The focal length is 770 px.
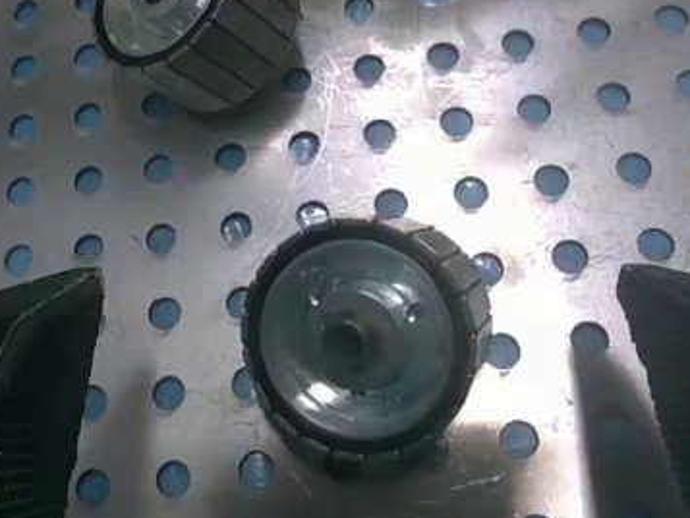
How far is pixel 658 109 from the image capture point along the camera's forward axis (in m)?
0.14

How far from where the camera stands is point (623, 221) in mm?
138

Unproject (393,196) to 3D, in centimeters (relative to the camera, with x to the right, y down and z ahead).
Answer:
(0.9, -1.2, 14.4)

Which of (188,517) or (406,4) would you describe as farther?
(406,4)

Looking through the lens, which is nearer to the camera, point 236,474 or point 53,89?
point 236,474

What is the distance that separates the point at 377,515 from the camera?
126 millimetres

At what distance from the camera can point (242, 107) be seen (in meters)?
0.15

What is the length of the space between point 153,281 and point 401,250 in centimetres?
5.4

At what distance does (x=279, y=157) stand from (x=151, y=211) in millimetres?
27

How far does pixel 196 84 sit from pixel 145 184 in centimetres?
2.5

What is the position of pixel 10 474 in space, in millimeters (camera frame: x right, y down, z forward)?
(-32, 21, 71)

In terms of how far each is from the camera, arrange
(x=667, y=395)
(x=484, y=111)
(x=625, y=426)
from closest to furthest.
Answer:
(x=667, y=395), (x=625, y=426), (x=484, y=111)

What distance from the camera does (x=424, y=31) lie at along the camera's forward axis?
0.502ft

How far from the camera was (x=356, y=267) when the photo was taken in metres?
0.11

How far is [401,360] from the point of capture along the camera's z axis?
11.1cm

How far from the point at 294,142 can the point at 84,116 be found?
4.6cm

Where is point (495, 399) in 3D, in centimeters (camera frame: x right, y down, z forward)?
(2.5, 2.4, 13.0)

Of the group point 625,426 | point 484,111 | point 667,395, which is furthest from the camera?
point 484,111

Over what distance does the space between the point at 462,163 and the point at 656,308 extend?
55 mm

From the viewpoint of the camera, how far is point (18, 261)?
0.14 m

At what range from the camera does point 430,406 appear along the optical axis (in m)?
0.11

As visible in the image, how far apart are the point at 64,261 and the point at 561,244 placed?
9.3 cm

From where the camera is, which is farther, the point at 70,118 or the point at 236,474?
the point at 70,118
